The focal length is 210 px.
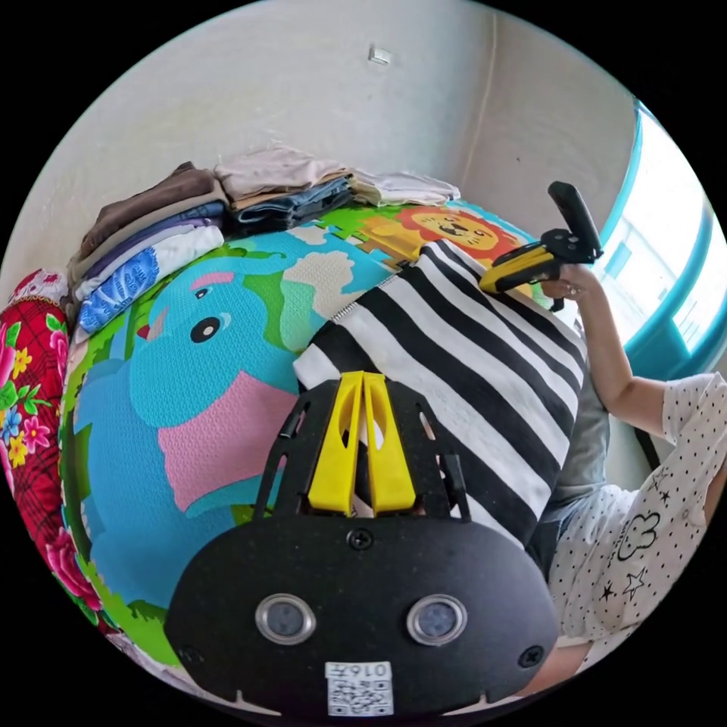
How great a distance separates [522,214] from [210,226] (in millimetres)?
1990

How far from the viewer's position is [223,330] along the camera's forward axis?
259 mm

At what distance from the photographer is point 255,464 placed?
0.175 m

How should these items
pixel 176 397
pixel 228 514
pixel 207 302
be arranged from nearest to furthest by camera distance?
pixel 228 514
pixel 176 397
pixel 207 302

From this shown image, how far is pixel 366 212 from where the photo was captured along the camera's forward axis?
535 mm

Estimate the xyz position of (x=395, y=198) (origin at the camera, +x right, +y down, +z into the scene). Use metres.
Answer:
(0.098, -0.559, 0.556)

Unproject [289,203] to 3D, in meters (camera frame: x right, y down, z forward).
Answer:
(-0.178, -0.390, 0.390)

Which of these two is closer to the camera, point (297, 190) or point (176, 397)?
point (176, 397)

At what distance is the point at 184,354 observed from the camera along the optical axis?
0.233 metres

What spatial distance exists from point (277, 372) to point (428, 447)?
0.653ft

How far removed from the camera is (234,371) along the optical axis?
0.225 meters

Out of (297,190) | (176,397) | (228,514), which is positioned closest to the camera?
(228,514)

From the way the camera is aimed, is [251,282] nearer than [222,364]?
No

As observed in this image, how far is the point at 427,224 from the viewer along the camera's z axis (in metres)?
0.507

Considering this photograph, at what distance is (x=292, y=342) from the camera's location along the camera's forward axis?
253 millimetres

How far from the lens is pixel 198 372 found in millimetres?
221

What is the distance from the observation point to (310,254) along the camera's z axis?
0.375m

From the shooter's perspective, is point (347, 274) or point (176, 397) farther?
point (347, 274)

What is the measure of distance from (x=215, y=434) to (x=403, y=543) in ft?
0.719

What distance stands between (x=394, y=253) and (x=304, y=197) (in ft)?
0.902

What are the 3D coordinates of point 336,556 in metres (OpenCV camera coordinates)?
(-0.007, 0.046, 0.041)

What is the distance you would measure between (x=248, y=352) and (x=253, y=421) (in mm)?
91
